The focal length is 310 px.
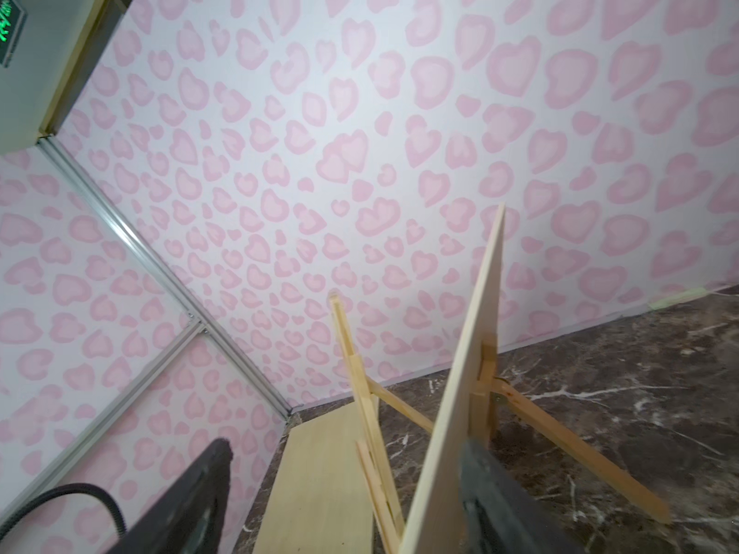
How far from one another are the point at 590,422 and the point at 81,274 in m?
1.043

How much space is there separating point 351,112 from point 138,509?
0.877 metres

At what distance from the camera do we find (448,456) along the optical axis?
21.8 centimetres

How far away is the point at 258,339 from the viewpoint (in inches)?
35.05

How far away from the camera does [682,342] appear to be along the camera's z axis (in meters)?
0.518

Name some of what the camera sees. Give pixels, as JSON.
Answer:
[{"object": "easel", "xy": [576, 446]}]

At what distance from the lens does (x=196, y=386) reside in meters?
0.807

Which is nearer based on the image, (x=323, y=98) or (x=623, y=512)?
(x=623, y=512)

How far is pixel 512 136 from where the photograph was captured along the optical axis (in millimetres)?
539

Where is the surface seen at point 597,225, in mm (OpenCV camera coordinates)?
(391, -82, 578)

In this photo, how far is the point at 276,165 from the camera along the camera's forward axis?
64.3cm

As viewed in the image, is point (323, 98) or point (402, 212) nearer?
point (323, 98)

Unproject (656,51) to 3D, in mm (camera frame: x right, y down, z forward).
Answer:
(385, -285, 460)

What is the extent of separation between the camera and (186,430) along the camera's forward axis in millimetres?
750

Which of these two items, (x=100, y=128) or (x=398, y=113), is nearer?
(x=398, y=113)

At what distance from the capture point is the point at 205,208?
2.363 ft

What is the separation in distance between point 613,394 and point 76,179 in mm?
1183

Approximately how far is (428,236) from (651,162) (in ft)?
1.146
